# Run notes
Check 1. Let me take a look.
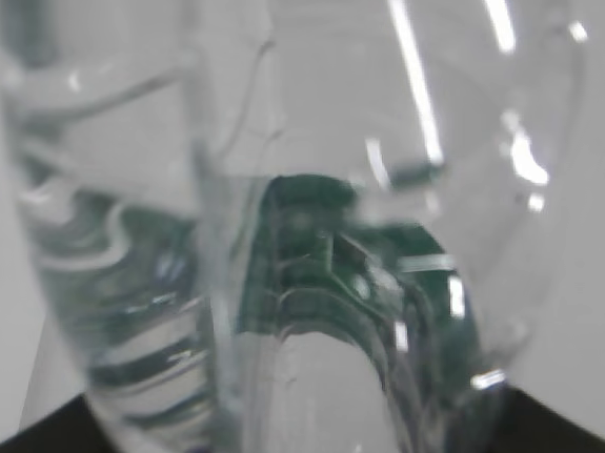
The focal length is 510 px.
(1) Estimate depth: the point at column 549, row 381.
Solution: 0.323 meters
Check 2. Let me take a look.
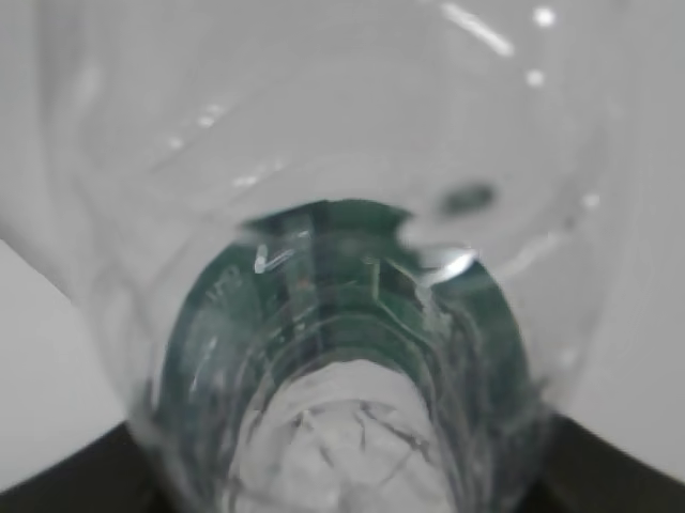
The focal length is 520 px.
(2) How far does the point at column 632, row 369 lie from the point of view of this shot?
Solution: 0.363 meters
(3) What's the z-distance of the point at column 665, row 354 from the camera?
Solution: 0.351 meters
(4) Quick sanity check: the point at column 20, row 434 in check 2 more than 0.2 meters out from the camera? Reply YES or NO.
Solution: YES
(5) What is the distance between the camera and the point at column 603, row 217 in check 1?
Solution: 0.325 meters
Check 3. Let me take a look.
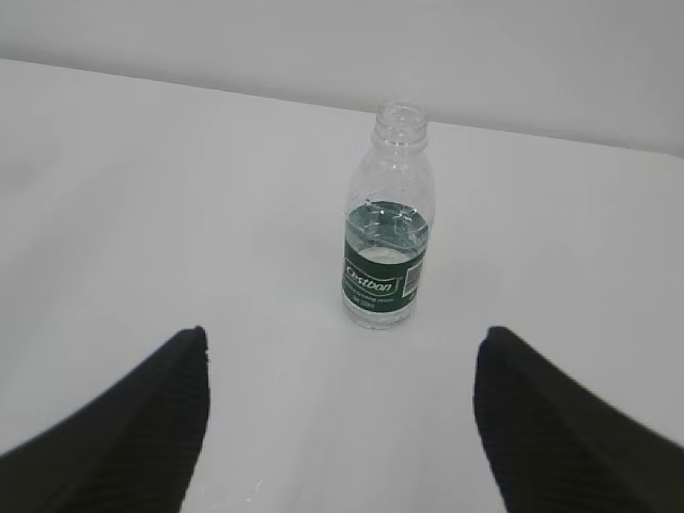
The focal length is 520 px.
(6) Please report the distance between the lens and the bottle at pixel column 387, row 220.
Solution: 0.324 meters
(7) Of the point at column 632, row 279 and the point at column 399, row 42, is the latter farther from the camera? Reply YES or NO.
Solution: YES
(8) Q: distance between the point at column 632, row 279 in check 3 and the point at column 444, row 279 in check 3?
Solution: 0.158 meters
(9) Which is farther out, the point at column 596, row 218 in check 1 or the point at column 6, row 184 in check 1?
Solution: the point at column 6, row 184 in check 1
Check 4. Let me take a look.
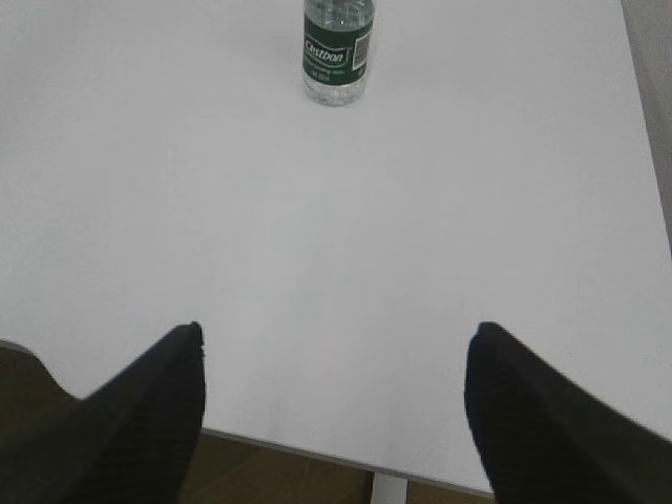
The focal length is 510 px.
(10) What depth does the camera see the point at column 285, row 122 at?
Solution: 0.460 meters
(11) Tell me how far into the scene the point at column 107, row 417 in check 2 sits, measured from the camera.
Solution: 0.458 meters
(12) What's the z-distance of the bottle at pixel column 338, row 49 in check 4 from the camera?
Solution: 0.420 meters
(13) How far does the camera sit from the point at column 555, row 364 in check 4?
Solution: 0.356 meters
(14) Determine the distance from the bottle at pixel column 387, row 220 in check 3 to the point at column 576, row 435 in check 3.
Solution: 0.251 meters
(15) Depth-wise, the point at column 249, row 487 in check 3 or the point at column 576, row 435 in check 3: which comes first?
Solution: the point at column 576, row 435 in check 3
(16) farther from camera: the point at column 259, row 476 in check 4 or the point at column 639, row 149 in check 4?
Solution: the point at column 259, row 476 in check 4
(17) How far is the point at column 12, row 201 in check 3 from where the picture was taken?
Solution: 0.492 meters
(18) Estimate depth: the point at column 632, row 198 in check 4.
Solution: 0.441 meters
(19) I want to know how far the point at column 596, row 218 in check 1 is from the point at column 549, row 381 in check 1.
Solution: 0.105 meters
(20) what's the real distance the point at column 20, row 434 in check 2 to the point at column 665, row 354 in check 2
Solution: 0.466 meters
